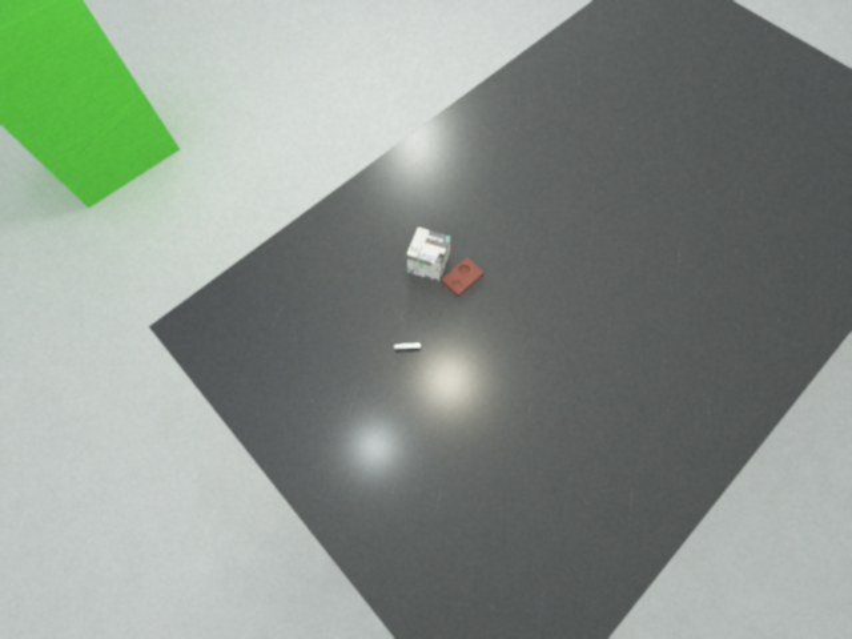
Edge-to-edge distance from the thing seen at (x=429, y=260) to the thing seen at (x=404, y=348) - 6.8 in
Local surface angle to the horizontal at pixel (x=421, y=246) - 0°
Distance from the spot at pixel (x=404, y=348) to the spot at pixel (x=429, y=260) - 8.0 in
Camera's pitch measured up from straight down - 23°
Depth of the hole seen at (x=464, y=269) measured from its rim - 0.3 in
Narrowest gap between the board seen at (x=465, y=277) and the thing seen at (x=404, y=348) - 6.0 in
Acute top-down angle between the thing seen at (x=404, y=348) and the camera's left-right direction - 3°
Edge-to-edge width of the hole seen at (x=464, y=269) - 1.1 in
